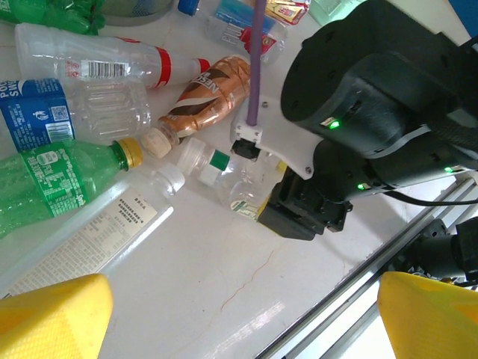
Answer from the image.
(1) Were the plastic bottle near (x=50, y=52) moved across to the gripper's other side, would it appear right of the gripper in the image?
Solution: yes
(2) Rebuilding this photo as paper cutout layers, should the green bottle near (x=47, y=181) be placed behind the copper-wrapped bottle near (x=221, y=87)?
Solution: no
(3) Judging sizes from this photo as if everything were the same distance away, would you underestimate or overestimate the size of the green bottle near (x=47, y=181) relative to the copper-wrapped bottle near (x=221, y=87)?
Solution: overestimate
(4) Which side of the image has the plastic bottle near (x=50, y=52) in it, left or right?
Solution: left
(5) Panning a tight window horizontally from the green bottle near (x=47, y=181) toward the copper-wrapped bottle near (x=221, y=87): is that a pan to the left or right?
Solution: right
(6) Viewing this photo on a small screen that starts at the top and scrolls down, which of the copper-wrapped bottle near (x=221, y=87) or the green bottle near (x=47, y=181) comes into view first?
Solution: the copper-wrapped bottle
